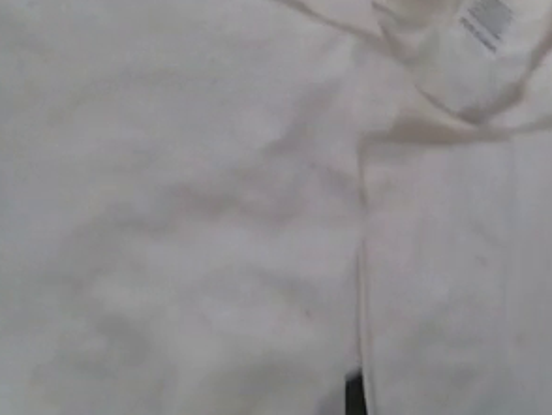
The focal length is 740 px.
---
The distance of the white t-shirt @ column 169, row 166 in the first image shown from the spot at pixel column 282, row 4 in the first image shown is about 7.8 centimeters.
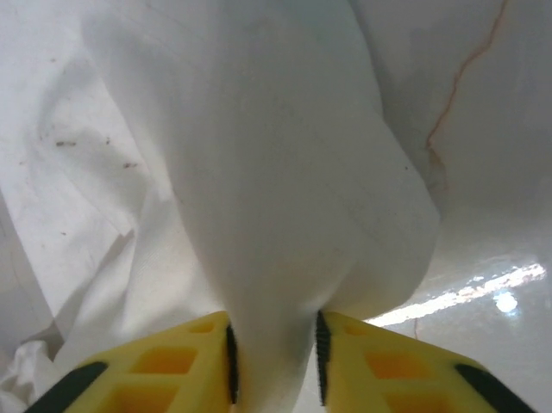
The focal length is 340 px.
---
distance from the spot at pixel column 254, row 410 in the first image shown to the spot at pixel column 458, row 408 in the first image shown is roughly 10.4 centimeters
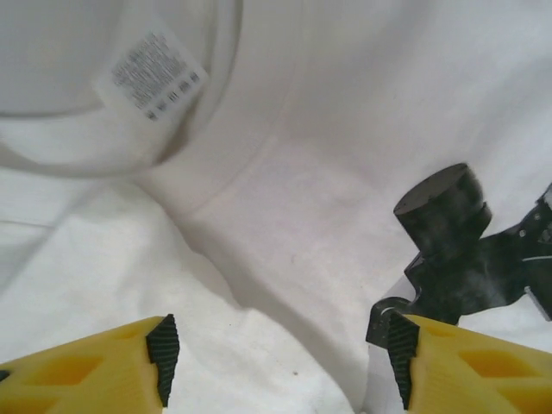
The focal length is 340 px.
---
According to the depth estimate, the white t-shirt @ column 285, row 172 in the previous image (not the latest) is 11.3 centimeters from the camera.
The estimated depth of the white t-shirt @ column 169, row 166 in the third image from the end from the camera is 26.9 centimeters.
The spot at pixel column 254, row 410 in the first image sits 28.7 centimeters from the camera.
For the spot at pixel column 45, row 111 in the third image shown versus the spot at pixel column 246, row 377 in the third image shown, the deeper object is the spot at pixel column 246, row 377 in the third image shown.
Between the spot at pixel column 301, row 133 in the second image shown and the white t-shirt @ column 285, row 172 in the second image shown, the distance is 1.4 centimeters.
